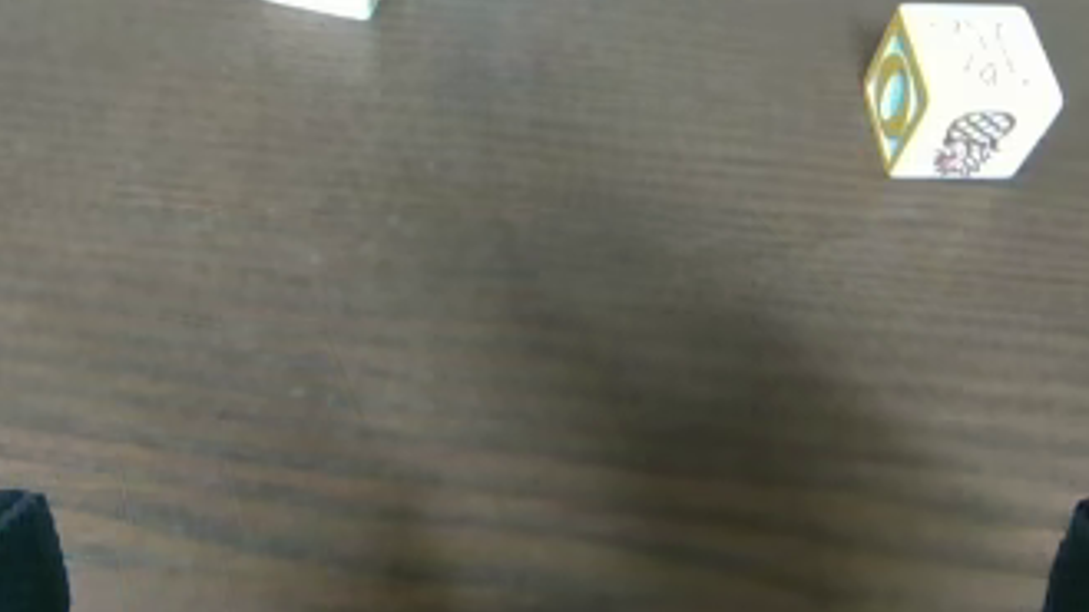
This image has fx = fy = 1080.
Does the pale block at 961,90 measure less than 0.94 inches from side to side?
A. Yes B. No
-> B.
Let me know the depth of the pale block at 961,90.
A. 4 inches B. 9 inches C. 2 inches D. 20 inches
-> B.
